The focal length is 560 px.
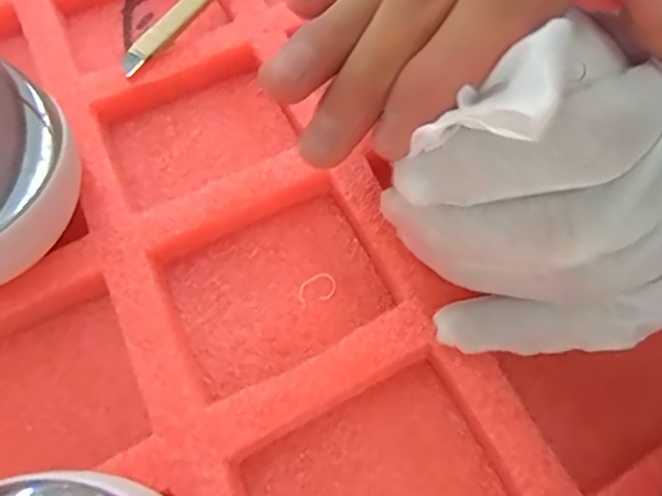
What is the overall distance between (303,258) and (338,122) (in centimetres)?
6.7

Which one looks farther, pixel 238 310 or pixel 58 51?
pixel 58 51

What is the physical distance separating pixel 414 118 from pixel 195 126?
119mm

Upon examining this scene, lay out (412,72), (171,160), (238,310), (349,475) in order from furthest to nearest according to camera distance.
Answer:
(171,160)
(238,310)
(349,475)
(412,72)

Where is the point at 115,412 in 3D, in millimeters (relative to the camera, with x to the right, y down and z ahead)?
(-63, 48, 182)

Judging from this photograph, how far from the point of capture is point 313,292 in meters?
0.19

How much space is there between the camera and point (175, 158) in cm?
22.0

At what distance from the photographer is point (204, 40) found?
226mm

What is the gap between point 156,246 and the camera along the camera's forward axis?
18.8 centimetres

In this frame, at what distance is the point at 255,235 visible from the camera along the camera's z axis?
20.2cm

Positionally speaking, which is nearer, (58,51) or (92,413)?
(92,413)

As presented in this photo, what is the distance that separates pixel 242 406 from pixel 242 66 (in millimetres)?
138

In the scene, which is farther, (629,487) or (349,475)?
(349,475)

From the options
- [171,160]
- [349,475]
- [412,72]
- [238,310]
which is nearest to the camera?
[412,72]

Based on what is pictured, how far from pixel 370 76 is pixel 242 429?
101 millimetres

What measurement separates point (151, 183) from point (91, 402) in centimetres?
7.8

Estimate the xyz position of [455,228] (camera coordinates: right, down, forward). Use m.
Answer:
(0.032, -0.006, 0.140)

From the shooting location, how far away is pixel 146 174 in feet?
0.71

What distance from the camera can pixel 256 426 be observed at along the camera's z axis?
0.16m

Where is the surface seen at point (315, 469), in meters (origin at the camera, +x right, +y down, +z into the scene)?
(-0.003, 0.063, 0.169)

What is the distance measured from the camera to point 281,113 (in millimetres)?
223

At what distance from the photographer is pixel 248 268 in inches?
7.81
